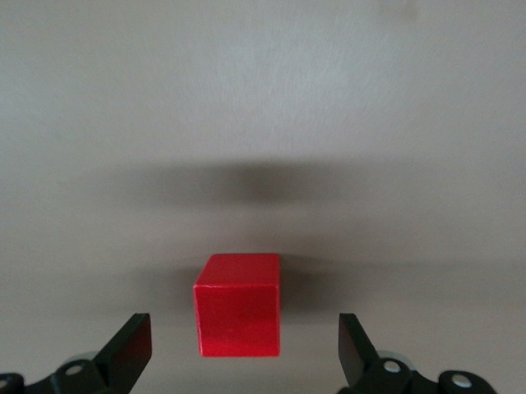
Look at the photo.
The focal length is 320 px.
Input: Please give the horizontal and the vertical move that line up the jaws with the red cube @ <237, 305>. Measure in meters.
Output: 0.005 left, 0.004 up
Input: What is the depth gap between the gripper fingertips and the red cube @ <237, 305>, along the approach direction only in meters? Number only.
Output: 0.011
